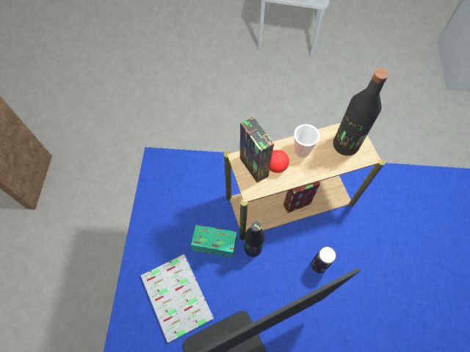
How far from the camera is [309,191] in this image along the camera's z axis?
123.4 centimetres

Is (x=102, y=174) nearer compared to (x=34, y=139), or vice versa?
(x=34, y=139)

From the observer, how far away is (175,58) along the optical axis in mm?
2844

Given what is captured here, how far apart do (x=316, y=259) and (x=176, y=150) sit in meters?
0.646

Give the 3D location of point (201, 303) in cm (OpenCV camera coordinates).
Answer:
(-10.4, 39.7, 121.9)

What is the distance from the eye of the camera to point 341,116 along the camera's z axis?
2.624 m

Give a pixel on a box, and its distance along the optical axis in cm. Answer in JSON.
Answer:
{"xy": [300, 196], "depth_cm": 125.1}

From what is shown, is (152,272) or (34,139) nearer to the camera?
(152,272)

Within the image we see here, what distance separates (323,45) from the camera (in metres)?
2.899

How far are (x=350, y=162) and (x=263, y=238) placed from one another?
0.336 meters

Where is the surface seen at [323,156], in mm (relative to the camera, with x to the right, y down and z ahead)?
(248, -55, 1102)

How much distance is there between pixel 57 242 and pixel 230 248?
4.700ft

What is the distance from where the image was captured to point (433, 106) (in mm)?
2657

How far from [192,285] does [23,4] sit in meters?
2.934

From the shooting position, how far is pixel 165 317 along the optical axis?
1.201 metres

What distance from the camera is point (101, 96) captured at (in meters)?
2.696

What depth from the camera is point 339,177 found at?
1.414m

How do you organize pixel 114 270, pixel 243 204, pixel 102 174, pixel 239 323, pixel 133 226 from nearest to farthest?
pixel 243 204 → pixel 239 323 → pixel 133 226 → pixel 114 270 → pixel 102 174
